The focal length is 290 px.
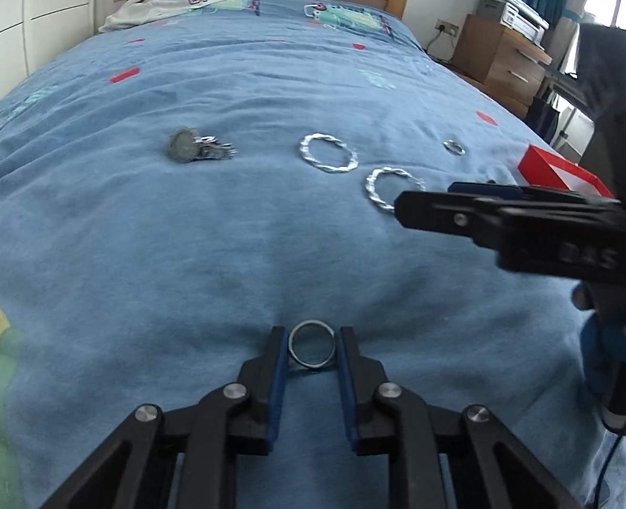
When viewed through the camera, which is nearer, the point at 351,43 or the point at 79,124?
the point at 79,124

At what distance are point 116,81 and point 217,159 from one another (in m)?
0.231

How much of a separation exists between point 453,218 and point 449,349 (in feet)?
0.192

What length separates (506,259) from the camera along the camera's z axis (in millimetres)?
81

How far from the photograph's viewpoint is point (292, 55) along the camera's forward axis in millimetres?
379

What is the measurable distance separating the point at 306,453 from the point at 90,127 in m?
0.271

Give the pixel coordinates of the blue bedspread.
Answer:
[173, 243]

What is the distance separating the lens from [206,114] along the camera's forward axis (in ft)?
0.672

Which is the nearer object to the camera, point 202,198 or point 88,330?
point 88,330

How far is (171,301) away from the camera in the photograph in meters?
0.111

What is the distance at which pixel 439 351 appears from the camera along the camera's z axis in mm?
116

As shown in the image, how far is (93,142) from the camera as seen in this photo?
0.537 feet

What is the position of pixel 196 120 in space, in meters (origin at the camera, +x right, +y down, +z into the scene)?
(-0.089, -0.104, 0.197)

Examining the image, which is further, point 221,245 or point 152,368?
point 221,245

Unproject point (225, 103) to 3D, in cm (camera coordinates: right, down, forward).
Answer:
(-7.5, -12.9, 21.9)

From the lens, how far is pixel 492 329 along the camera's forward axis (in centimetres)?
12.6

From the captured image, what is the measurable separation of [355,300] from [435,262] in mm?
53

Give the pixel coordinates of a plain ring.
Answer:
(311, 344)

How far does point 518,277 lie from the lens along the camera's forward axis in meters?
0.149
